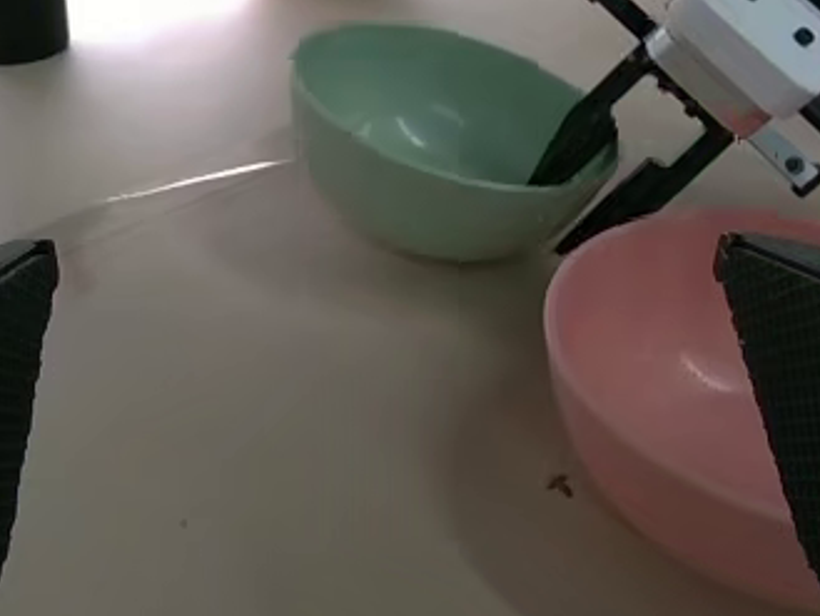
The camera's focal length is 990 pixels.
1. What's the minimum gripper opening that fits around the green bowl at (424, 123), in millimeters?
About 112 mm
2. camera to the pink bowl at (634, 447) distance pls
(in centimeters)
About 22 cm
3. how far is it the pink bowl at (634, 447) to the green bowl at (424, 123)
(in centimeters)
About 22 cm
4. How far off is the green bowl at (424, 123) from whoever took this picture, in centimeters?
About 43 cm
